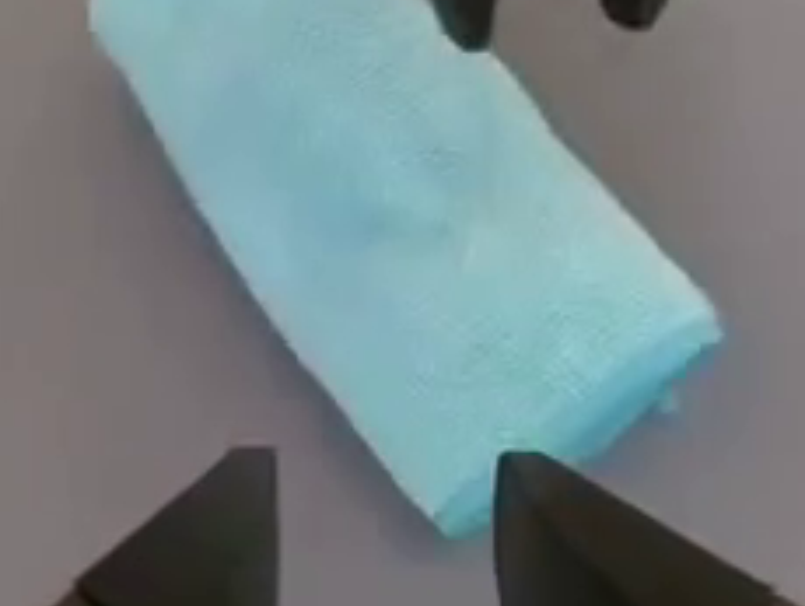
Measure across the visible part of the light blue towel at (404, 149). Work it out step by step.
True span ≈ 7.4 cm
Opposite edges: (250, 281), (504, 66)
Span in pixels = sqrt((504 - 250)^2 + (281 - 66)^2) = 333 px
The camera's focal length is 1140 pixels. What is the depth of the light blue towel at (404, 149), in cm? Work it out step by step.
Depth = focal length * true span / span in pixels = 1140 * 7.4 / 333 = 25.3 cm
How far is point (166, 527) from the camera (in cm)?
8.5
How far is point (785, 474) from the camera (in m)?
0.264
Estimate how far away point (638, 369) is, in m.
0.219
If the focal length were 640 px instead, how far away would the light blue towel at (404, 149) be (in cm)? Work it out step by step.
Depth = focal length * true span / span in pixels = 640 * 7.4 / 333 = 14.2 cm
